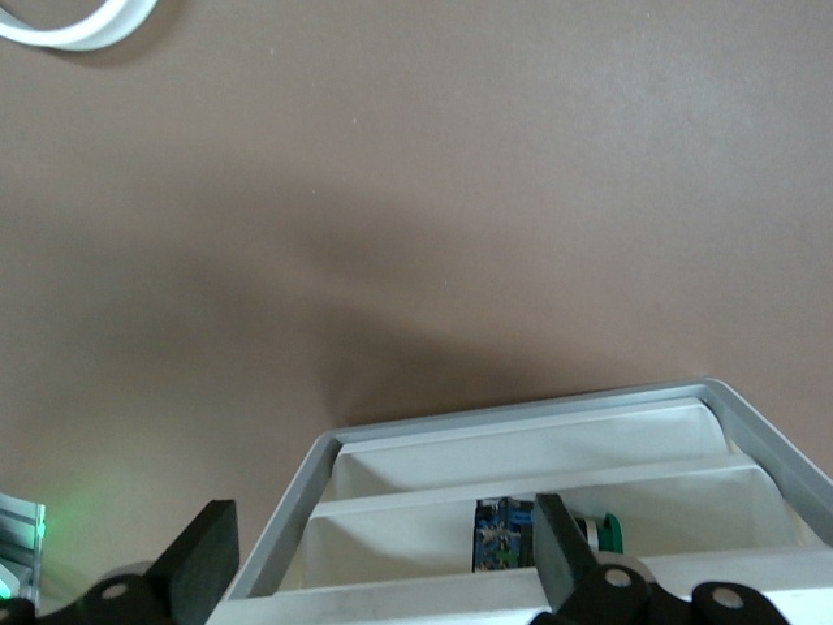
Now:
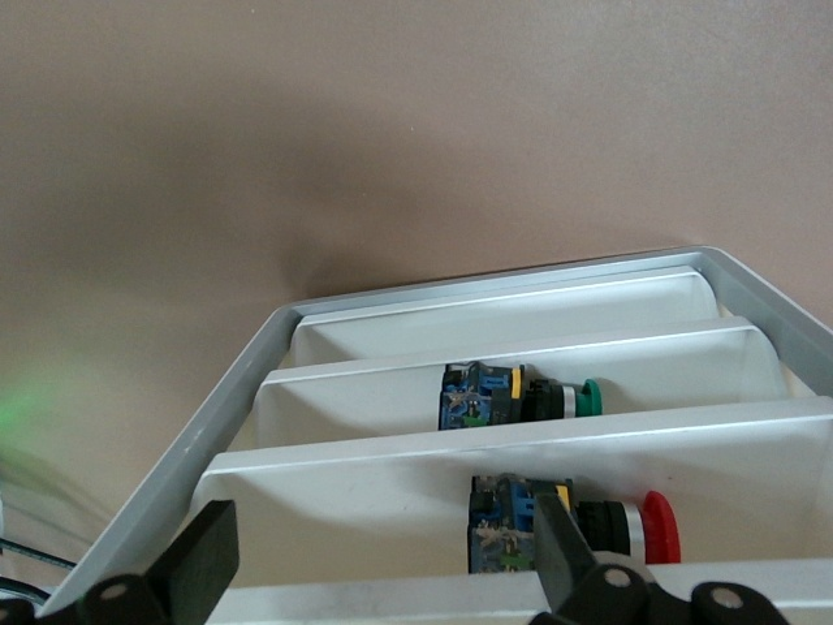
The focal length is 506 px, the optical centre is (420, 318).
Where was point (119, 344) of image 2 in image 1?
[171, 466]
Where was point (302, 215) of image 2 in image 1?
[344, 354]
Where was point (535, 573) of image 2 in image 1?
on the gripper
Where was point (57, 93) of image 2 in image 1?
[142, 257]
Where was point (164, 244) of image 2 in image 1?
[220, 378]
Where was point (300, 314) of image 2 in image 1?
[340, 442]
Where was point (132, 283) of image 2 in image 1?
[188, 411]
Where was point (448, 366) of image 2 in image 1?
[480, 500]
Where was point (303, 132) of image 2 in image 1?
[347, 286]
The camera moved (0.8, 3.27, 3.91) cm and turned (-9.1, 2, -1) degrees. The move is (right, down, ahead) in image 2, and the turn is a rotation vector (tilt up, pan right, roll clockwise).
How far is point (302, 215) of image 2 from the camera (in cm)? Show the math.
Match in image 1: (344, 354)
Lens distortion: small
Corrected for the turn = (344, 354) rotated by (9.1, -2, 1) degrees = (326, 272)
Disparity in y = 272 - 215 = 57 px
Pixels from centre = 272 - 318 = -46 px
Depth = (focal length * move down - pixels from centre * move ahead) / disparity = (506 * 3.27 - (-46) * 3.91) / 57 = (1654.62 - (-179.86)) / 57 = 1834.48 / 57 = 32.2 cm
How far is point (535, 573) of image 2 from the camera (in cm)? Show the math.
Match in image 1: it moves with the camera, so can't triangulate
Depth ~ 14.7 cm
